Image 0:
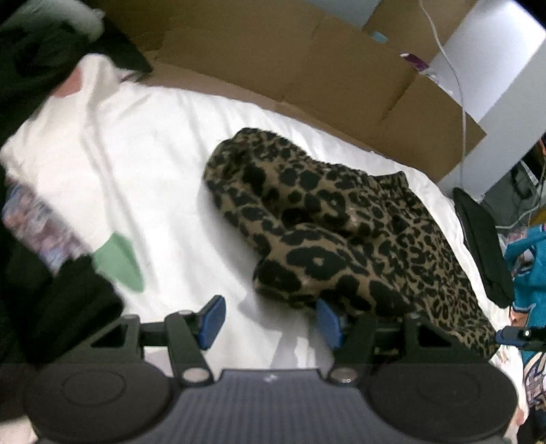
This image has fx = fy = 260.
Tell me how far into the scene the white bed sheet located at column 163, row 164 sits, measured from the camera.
0.213 m

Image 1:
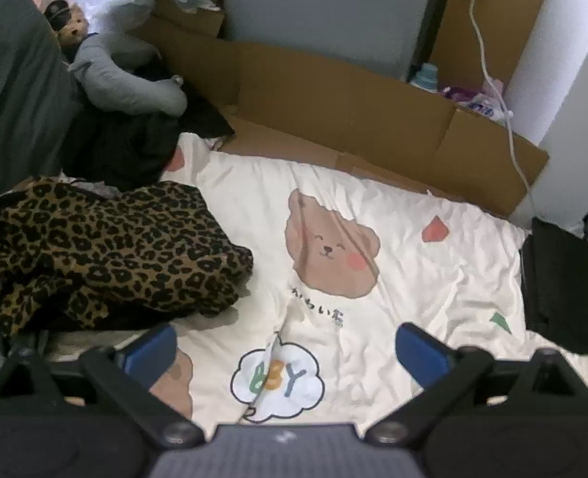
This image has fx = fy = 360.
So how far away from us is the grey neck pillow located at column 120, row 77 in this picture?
0.583 m

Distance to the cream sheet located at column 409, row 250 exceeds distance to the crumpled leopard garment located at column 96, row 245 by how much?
0.223 m

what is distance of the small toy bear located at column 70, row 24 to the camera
0.555 m

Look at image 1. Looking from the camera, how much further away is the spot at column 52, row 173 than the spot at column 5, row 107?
0.126 m

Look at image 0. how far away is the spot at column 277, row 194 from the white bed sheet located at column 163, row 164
0.112 m

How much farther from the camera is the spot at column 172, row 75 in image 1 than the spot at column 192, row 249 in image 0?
0.580 m

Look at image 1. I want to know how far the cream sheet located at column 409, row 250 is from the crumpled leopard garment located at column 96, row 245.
0.534 m

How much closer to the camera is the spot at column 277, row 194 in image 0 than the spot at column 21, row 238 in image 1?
0.164 m

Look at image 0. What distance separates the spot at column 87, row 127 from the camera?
0.192 m

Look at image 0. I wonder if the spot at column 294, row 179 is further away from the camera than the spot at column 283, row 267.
yes

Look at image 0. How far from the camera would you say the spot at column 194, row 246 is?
0.185 m

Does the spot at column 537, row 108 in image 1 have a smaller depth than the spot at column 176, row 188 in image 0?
no

